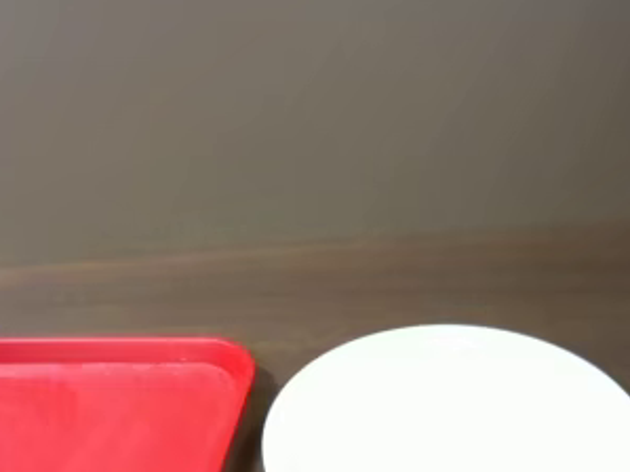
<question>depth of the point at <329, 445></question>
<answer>14.1 in</answer>
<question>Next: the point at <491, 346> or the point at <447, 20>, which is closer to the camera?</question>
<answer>The point at <491, 346></answer>
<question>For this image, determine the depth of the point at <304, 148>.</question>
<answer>23.7 in</answer>
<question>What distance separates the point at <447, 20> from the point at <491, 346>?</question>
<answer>11.0 in</answer>
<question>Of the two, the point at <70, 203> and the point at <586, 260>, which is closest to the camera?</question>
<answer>The point at <586, 260></answer>
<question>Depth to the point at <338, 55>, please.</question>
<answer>22.4 in</answer>
